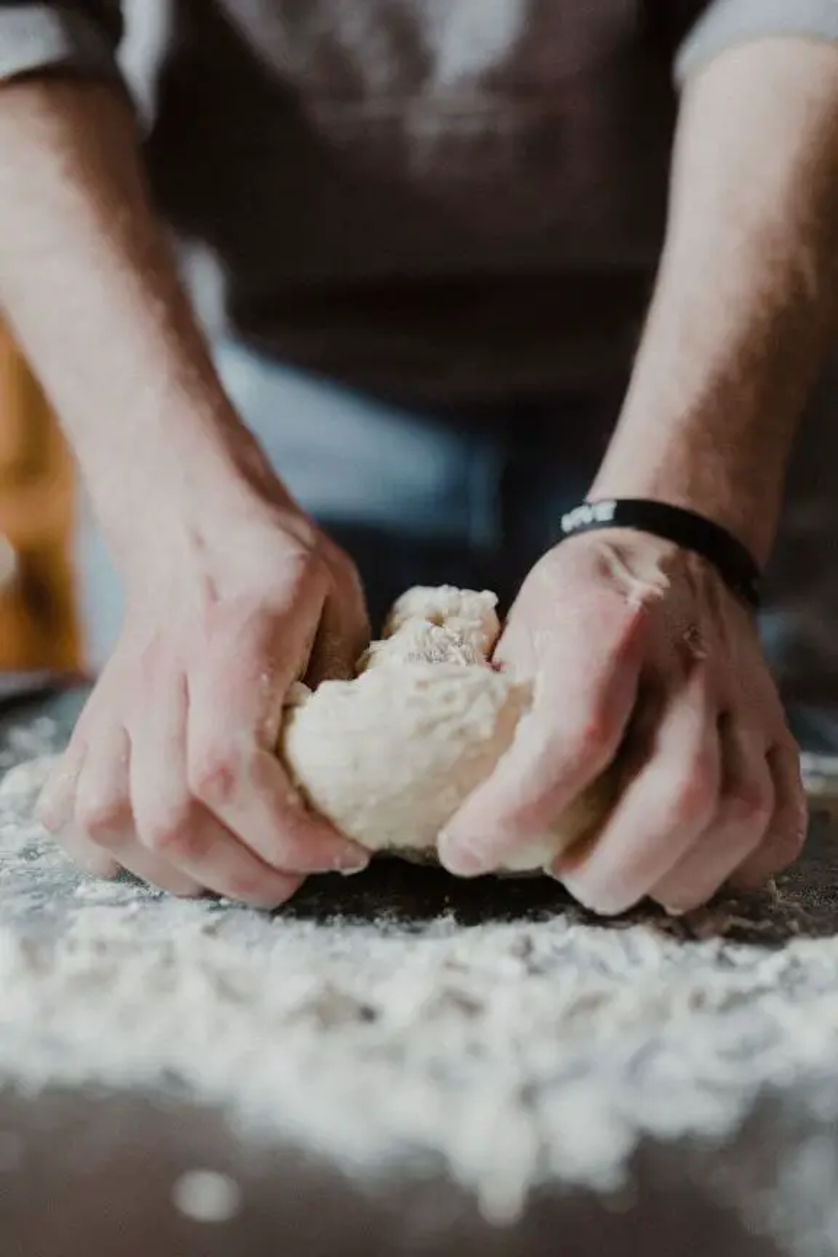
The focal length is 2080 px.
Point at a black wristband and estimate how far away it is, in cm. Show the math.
Pixel: (675, 533)
Endpoints: (584, 502), (760, 572)
Size in pixels = √((760 − 584)² + (572 − 502)²) = 189 px
Actual size ≈ 7.4 cm
Depth = focal length × actual size / size in pixels = 2080 × 7.4 / 189 = 81.4 cm
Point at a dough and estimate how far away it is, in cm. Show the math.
Pixel: (419, 731)
Endpoints: (288, 704), (611, 783)
Size in pixels = √((611 − 288)² + (783 − 704)²) = 333 px
Actual size ≈ 11.6 cm
Depth = focal length × actual size / size in pixels = 2080 × 11.6 / 333 = 72.5 cm
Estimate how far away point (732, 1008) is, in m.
0.686
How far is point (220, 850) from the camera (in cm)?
72.4
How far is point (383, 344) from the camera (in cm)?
105.4
